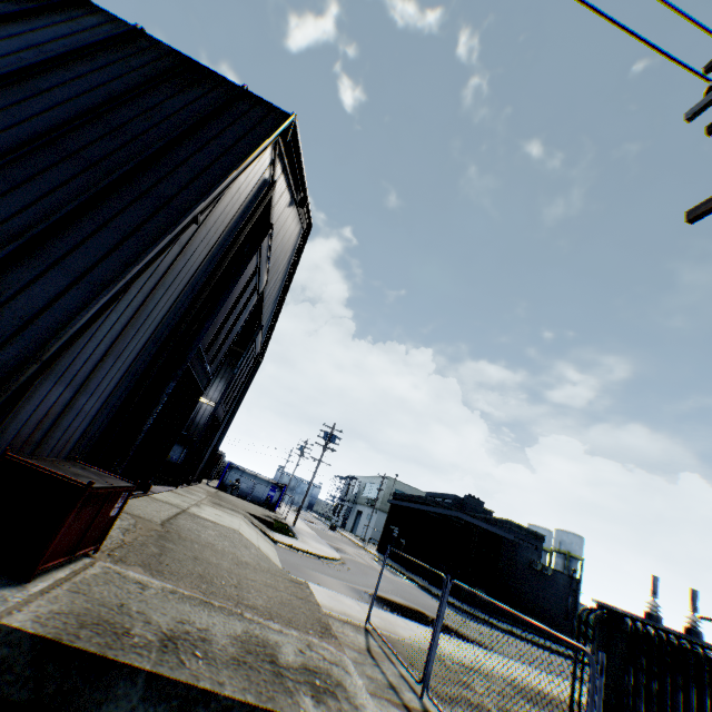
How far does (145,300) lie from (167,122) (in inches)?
160

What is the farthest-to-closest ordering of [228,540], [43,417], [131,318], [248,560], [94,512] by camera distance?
1. [228,540]
2. [248,560]
3. [131,318]
4. [43,417]
5. [94,512]

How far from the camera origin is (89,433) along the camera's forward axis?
7660 mm

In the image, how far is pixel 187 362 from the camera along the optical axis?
36.8ft

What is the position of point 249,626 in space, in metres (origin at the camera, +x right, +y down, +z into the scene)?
(-1.69, 4.30, 5.65)

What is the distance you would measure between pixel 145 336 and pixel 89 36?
287 inches

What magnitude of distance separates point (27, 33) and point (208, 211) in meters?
5.21

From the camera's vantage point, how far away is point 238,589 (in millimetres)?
7223

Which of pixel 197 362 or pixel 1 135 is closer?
pixel 1 135

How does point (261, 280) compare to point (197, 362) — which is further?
point (261, 280)

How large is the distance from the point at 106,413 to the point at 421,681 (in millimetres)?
8759

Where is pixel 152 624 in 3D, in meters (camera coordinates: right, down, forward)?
(-2.58, 3.42, 4.53)

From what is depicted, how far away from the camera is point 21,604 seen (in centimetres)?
385

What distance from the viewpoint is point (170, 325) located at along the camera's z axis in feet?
30.2

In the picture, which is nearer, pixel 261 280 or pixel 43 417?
pixel 43 417

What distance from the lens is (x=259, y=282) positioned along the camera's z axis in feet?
52.1

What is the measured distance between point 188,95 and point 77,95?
92.0 inches

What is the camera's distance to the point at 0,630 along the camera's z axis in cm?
344

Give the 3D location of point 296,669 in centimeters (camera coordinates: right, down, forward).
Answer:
(-82, 432, 491)

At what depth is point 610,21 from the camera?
3127 mm

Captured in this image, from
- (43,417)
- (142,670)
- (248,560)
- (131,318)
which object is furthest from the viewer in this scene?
(248,560)

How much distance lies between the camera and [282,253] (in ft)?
62.5

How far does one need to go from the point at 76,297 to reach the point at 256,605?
6.18 meters
